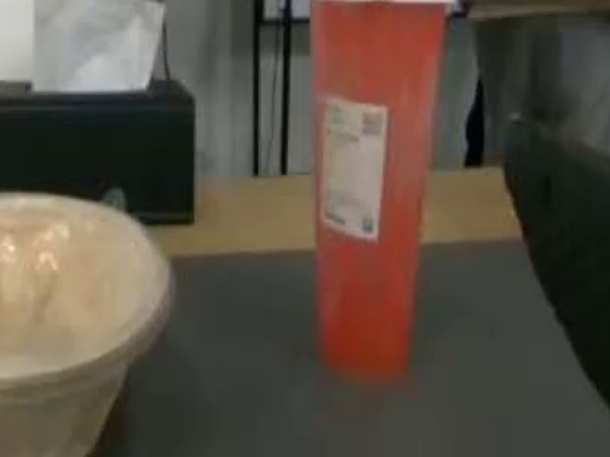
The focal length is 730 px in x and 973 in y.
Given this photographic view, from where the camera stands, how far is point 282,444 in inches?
15.15

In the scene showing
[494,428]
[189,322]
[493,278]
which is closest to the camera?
[494,428]

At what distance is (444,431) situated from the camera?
0.413 m

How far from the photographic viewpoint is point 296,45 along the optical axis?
285.6 cm

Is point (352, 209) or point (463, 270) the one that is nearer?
point (352, 209)

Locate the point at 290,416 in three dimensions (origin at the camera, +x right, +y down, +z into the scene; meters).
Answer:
(-0.010, 0.076, 0.408)

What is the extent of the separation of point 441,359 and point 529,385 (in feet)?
0.165

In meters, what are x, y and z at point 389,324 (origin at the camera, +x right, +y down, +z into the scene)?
(0.046, 0.041, 0.446)

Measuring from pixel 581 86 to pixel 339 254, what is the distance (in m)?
0.914

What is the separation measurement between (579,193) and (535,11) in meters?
1.191

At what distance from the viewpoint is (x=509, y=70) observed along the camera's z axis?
4.395ft

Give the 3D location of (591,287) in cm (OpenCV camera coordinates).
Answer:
(4.3, 0.6, 12.2)

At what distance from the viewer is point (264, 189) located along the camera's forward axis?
800mm

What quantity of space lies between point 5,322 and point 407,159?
0.803 ft

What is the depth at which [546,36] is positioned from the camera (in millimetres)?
1249

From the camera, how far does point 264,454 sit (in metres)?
0.375

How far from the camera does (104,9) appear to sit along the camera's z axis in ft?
2.201

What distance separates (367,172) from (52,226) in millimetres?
198

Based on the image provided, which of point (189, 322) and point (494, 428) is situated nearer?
point (494, 428)

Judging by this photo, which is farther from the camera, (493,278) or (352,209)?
(493,278)

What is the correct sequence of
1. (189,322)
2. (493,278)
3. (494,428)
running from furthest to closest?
(493,278)
(189,322)
(494,428)

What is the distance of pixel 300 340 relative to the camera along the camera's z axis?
486 millimetres

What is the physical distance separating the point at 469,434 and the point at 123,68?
0.432 meters
